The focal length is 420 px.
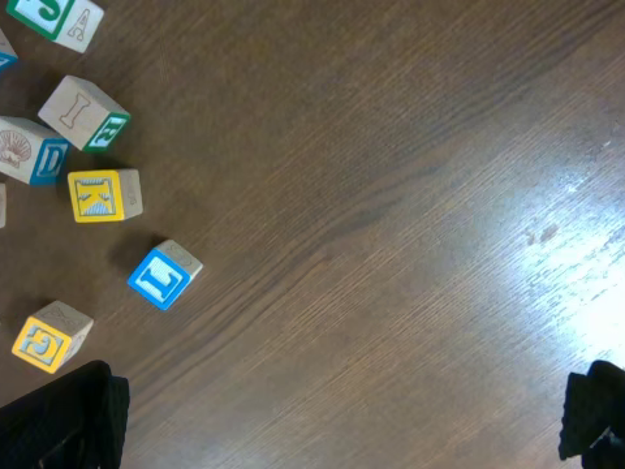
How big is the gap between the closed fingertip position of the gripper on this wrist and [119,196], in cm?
21.1

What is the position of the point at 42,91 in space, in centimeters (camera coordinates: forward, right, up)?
(27.6, -17.5, 9.3)

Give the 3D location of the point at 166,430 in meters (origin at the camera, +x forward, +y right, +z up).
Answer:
(0.324, -0.112, -0.150)

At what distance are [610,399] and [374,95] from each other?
0.770ft

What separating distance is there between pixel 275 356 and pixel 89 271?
0.145 metres

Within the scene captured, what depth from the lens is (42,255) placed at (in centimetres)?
29.8

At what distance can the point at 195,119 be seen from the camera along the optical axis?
0.919 ft

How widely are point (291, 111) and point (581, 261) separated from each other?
23.3 cm

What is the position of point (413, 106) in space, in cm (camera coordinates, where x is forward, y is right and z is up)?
(27.8, 6.7, 8.5)

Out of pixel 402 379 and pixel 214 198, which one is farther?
pixel 402 379

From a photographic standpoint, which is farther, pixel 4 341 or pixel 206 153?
pixel 4 341

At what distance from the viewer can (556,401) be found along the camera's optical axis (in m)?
0.322

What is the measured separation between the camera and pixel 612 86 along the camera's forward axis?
0.906ft

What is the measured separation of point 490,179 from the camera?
28.8 centimetres

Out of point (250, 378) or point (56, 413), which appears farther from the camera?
point (250, 378)

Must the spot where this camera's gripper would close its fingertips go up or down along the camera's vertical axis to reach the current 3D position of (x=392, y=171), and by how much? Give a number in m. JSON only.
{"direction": "up", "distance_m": 0.078}

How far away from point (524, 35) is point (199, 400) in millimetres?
342

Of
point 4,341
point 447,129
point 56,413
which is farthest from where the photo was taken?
point 4,341

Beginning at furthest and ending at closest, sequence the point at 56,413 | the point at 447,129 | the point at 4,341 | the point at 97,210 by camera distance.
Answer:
the point at 4,341 > the point at 447,129 > the point at 97,210 > the point at 56,413

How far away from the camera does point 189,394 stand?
31.8 cm

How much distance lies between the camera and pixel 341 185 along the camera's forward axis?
288mm

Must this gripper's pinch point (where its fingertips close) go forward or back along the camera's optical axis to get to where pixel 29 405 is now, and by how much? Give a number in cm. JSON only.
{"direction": "back", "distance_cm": 2.5}

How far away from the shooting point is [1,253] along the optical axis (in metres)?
0.298

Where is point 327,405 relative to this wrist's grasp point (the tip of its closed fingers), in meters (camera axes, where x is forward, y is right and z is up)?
(0.226, 0.009, -0.096)

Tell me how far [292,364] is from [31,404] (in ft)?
0.837

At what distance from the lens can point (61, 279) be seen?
301mm

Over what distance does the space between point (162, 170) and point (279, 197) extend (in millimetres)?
81
